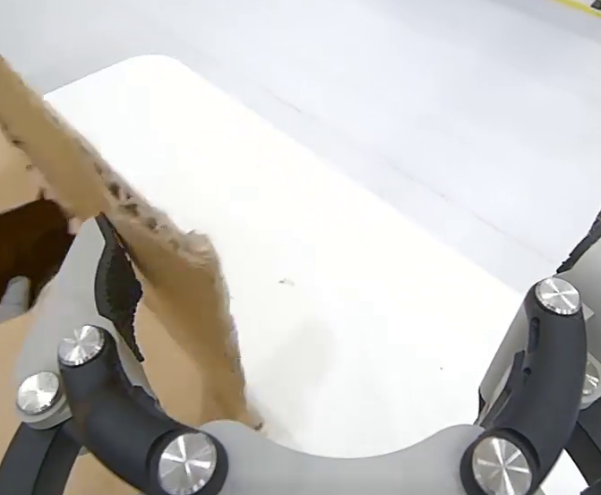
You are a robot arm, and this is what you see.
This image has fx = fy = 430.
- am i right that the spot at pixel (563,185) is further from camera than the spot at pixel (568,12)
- no
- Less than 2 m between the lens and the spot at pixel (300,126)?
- yes
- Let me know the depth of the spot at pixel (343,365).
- about 0.36 m
